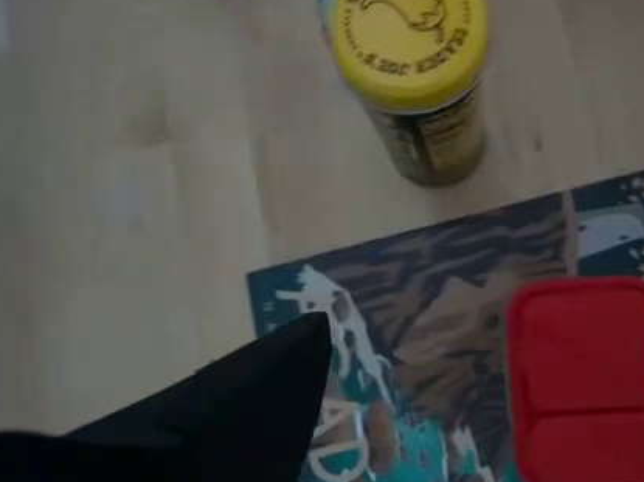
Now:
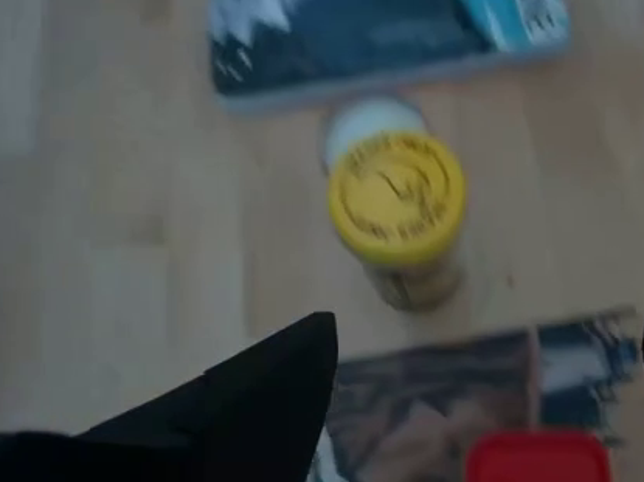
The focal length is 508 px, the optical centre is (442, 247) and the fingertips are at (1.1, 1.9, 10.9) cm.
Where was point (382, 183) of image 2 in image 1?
[389, 11]
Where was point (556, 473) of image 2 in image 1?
[604, 315]
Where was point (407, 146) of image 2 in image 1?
out of view
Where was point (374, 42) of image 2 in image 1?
out of view
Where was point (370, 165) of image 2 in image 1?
out of view
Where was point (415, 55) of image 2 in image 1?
out of view
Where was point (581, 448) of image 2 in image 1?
[628, 287]
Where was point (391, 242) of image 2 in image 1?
[405, 77]
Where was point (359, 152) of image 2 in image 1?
out of view
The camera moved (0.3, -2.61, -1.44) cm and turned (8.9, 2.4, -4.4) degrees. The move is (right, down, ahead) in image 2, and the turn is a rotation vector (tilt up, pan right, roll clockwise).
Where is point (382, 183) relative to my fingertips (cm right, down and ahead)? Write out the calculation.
In image 1: (389, 11)
Lens distortion: small
Corrected for the turn = (389, 11) rotated by (-8.9, -2.4, 4.4) degrees = (385, 96)
Shift in y = 96 - 183 = -87 px
Pixels from centre = 96 - 247 = -151 px
Depth = (focal length * move down - pixels from centre * move ahead) / shift = (508 * (-2.61) - (-151) * (-1.44)) / (-87) = (-1325.88 - 217.44) / (-87) = -1543.32 / (-87) = 17.7 cm
Right of the camera = (x - centre x) * depth / focal length = (382 - 442) * 17.7 / 508 = -2.1 cm
Down from the camera = (y - centre y) * depth / focal length = (183 - 247) * 17.7 / 508 = -2.2 cm
Offset = (right, down, depth) - fingertips = (-2.1, -2.2, 17.7) - (1.1, 1.9, 10.9) = (-3.2, -4.1, 6.8) cm
Between the fingers? no
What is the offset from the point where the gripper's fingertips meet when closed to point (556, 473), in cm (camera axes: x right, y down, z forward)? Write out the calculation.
In image 1: (604, 315)
Lens distortion: small
Corrected for the turn = (604, 315) rotated by (-8.9, -2.4, 4.4) degrees = (577, 408)
Shift in y = 408 - 473 = -65 px
Pixels from centre = 408 - 247 = 161 px
Depth = (focal length * move down - pixels from centre * move ahead) / shift = (508 * (-2.61) - 161 * (-1.44)) / (-65) = (-1325.88 - (-231.84)) / (-65) = -1094.04 / (-65) = 16.8 cm
Right of the camera = (x - centre x) * depth / focal length = (556 - 442) * 16.8 / 508 = 3.8 cm
Down from the camera = (y - centre y) * depth / focal length = (473 - 247) * 16.8 / 508 = 7.5 cm
Offset = (right, down, depth) - fingertips = (3.8, 7.5, 16.8) - (1.1, 1.9, 10.9) = (2.7, 5.6, 5.9) cm
Between the fingers? no
